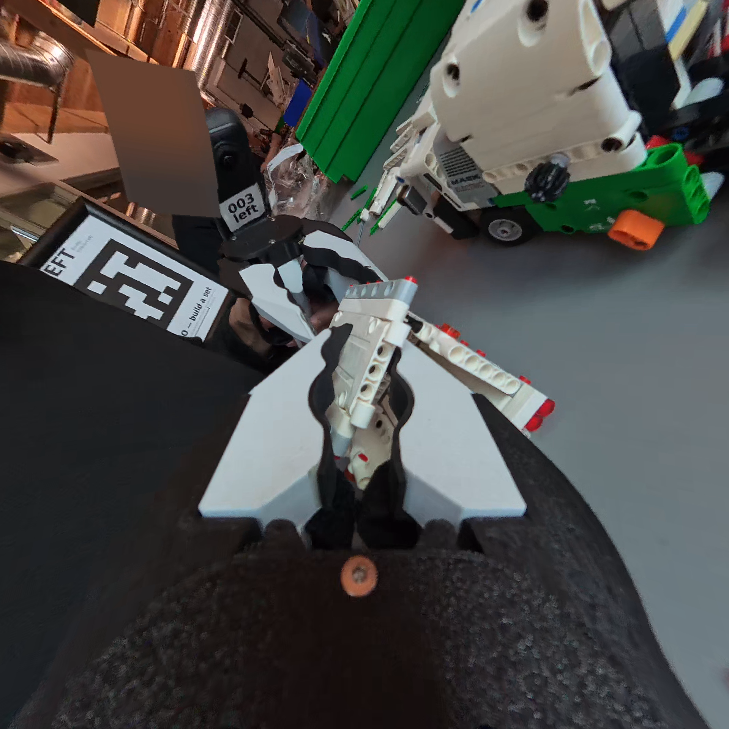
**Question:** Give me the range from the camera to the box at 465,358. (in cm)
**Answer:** 12.2 centimetres

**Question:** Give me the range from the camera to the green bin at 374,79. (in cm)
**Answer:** 42.3 centimetres

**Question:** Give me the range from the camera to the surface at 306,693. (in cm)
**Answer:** 3.9 centimetres

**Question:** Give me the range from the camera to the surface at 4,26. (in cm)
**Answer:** 255.6 centimetres

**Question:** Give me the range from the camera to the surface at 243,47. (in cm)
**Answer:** 471.9 centimetres

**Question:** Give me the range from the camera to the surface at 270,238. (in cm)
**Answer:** 25.6 centimetres

